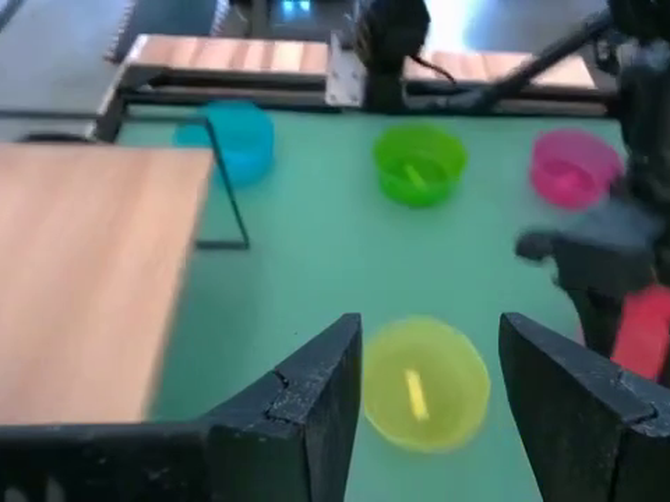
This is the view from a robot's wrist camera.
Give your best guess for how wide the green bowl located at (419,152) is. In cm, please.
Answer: 11.5
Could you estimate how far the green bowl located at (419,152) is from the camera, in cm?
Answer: 61.7
